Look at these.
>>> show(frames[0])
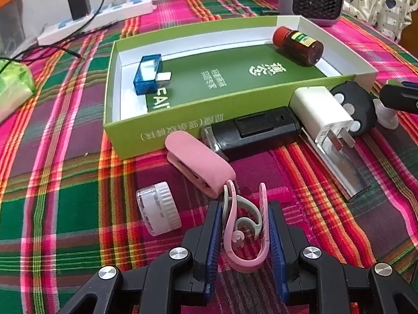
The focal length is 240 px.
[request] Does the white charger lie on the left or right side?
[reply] right
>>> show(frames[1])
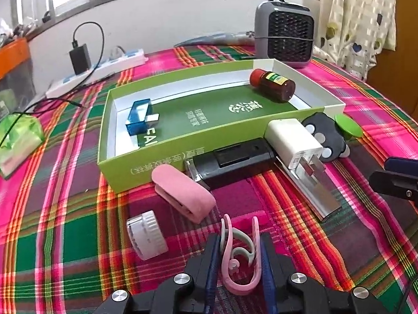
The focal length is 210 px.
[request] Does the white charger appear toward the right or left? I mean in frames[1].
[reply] right
